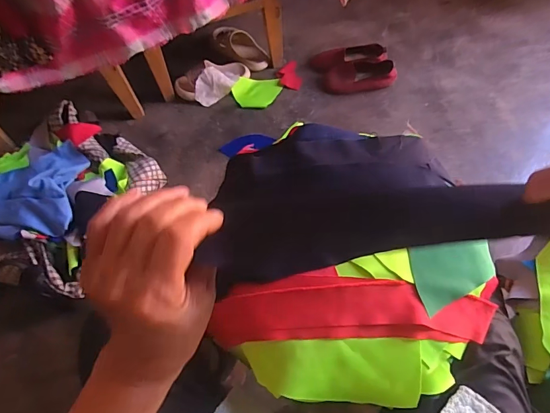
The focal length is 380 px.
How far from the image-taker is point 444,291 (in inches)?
15.91

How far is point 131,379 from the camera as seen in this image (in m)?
0.252

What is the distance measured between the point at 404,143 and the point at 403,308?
221 millimetres

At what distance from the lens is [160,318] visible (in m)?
0.217

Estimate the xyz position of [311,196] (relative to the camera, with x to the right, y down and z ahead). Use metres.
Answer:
(0.043, -0.011, 0.441)

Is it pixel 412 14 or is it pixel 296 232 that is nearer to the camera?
pixel 296 232

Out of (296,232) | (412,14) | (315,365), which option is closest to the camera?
(315,365)

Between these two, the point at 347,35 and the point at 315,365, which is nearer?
the point at 315,365

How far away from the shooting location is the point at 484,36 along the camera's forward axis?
1222 millimetres

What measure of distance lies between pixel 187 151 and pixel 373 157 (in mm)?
705

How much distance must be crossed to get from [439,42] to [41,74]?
1158 millimetres

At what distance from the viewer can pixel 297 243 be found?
427mm

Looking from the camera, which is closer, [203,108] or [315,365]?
[315,365]

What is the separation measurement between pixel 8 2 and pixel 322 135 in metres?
0.670

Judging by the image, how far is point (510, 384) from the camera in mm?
459

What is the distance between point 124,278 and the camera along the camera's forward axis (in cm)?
22.2

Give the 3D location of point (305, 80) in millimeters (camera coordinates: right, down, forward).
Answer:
(98, -396, 1183)

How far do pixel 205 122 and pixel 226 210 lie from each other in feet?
2.398

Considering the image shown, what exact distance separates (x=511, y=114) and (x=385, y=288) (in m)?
0.997

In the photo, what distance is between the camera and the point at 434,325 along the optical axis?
0.397m

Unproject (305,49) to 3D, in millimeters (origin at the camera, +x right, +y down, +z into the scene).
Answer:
(98, -500, 1203)

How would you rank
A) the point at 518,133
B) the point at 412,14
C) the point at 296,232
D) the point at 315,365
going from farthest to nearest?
1. the point at 412,14
2. the point at 518,133
3. the point at 296,232
4. the point at 315,365

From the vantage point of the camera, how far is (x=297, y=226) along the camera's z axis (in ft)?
1.423
